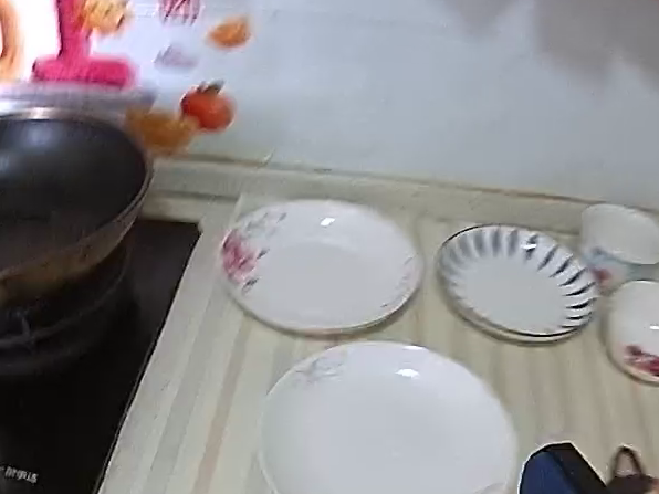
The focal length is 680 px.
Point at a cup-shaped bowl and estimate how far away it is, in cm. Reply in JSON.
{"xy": [623, 241], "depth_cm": 69.6}
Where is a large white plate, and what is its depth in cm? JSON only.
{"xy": [387, 445], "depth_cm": 54.0}
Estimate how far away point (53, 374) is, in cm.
59.8
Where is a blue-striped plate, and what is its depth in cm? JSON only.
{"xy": [518, 269], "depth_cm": 71.7}
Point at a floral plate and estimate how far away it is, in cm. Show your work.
Position in the image: (324, 266)
Endpoints: (220, 269), (421, 269)
Apparent size = 421 - 220 = 201 px
True size ≈ 21.4 cm
Depth = focal length * true size / apparent size = 680 * 21.4 / 201 = 72.4 cm
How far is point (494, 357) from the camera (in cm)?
61.6
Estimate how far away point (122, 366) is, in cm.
60.8
